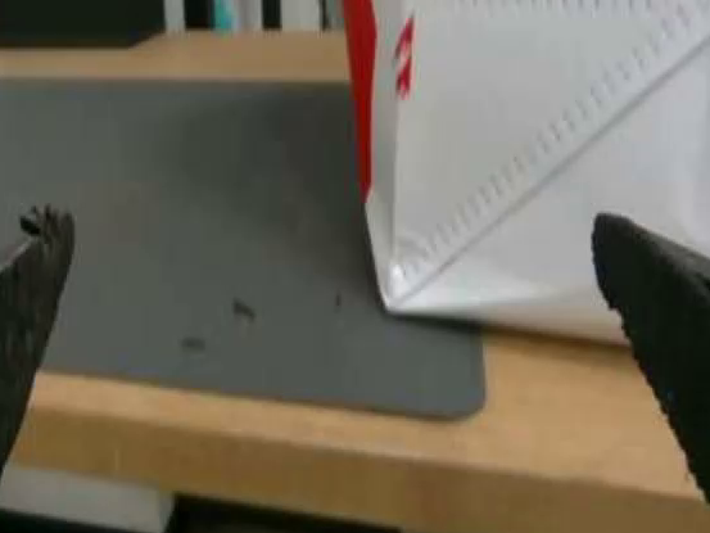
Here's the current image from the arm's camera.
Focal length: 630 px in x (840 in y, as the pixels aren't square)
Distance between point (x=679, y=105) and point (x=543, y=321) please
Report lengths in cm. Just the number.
7.6

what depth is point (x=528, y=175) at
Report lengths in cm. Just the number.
24.3

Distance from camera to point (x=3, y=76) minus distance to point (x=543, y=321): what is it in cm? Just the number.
36.5

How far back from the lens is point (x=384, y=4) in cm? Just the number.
25.1

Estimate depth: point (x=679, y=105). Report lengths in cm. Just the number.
22.4

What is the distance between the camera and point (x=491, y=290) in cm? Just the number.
25.9

